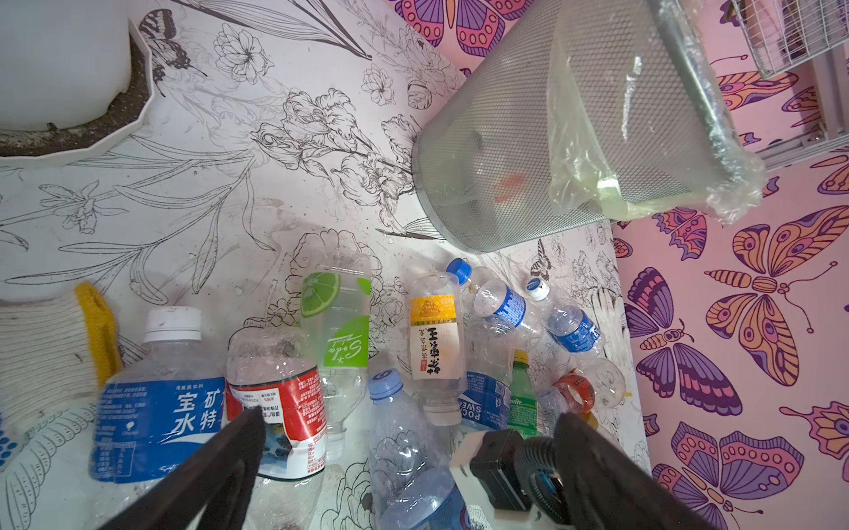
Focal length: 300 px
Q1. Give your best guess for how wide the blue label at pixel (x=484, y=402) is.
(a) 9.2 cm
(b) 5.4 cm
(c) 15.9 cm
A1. b

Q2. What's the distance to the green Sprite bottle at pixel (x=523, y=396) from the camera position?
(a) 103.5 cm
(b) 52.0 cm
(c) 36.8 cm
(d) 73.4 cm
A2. c

